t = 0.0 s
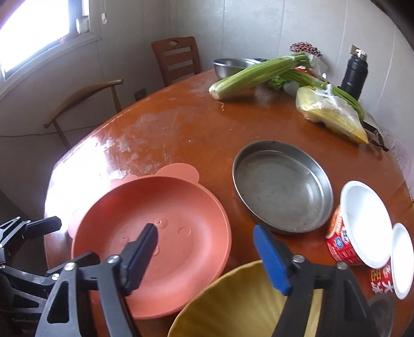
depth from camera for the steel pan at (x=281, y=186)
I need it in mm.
About 195 mm.
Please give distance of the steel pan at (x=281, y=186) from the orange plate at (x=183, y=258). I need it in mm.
About 146 mm.
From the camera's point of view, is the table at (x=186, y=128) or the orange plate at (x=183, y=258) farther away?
The table.
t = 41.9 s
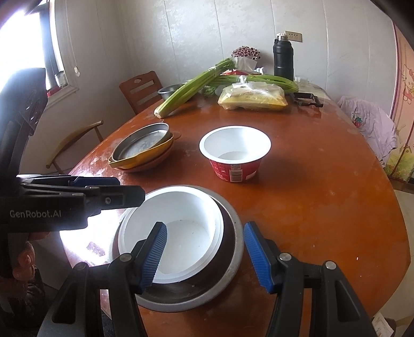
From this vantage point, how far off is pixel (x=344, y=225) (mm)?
About 158 mm.
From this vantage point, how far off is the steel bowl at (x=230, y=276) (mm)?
About 112 mm.
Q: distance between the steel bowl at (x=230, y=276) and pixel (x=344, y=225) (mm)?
About 181 mm.
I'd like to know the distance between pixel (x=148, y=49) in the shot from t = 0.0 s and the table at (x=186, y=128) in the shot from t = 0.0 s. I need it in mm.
About 1134 mm.
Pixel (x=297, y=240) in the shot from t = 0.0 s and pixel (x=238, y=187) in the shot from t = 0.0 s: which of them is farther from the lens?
Pixel (x=238, y=187) in the shot from t = 0.0 s.
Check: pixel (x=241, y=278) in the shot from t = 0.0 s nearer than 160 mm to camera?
Yes.
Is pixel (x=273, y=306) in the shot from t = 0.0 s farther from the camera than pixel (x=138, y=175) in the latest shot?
No.
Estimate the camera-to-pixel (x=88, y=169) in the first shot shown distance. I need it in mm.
About 213 mm.
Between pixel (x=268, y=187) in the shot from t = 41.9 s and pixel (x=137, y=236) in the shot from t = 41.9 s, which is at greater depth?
Pixel (x=268, y=187) in the shot from t = 41.9 s.
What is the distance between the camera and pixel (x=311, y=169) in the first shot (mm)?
About 205 mm.
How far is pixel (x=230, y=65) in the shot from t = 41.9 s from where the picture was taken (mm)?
About 592 mm.
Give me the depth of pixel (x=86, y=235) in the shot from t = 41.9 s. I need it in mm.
About 204 mm.
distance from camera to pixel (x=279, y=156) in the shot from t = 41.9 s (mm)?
About 288 mm.
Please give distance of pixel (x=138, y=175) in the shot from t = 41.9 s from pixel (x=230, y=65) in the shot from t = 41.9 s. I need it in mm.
About 583 mm.
